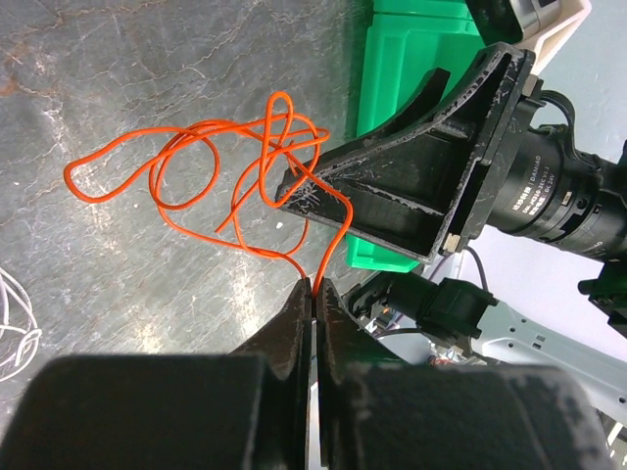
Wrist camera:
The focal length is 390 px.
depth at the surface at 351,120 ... 0.375 meters
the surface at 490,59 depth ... 0.157 meters
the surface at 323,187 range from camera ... 0.178 meters
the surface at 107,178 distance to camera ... 0.222 meters
